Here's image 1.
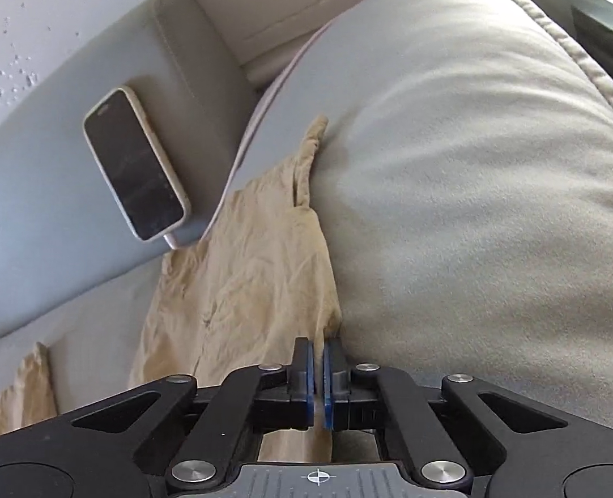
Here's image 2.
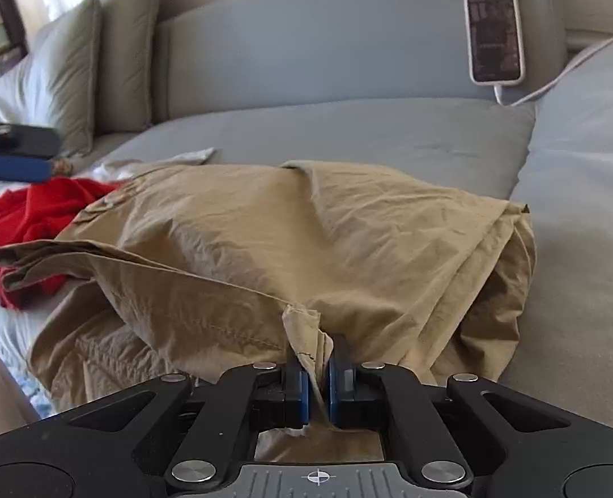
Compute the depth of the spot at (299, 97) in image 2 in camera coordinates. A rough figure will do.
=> 759mm.
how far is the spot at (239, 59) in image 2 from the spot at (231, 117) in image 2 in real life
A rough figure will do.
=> 157mm.
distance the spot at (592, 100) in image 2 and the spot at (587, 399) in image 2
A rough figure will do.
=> 344mm.
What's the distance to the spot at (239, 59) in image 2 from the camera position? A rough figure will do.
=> 826mm.
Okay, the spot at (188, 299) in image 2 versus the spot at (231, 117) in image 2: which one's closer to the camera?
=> The spot at (188, 299) in image 2.
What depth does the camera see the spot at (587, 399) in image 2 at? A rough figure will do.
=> 142mm.
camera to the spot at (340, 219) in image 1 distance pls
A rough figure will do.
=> 202mm.
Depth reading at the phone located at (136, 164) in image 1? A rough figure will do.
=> 405mm.
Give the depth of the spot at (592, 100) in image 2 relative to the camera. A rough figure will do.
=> 342mm.
